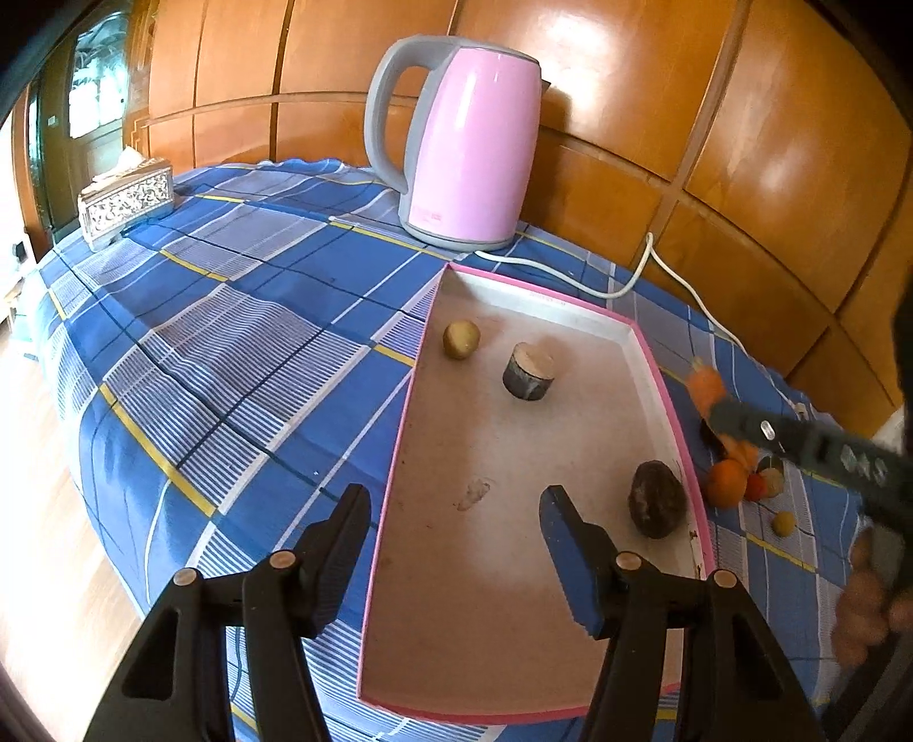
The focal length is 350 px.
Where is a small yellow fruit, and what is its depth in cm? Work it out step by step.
Position in the image: (461, 336)
Opposite edges: (457, 359), (465, 319)
Size in the image = √((465 − 457)² + (359 − 319)²) = 41 px
Physical size ≈ 2.7 cm
Depth = focal length × physical size ÷ size in the image = 350 × 2.7 ÷ 41 = 23.0 cm
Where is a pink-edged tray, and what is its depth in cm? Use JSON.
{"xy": [473, 634], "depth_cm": 13.2}
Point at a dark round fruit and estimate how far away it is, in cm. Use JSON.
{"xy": [657, 500], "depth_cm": 16.9}
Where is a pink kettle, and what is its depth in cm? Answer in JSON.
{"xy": [471, 142], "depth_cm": 27.6}
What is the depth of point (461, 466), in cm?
19.0
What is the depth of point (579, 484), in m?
0.198
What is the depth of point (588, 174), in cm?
40.4
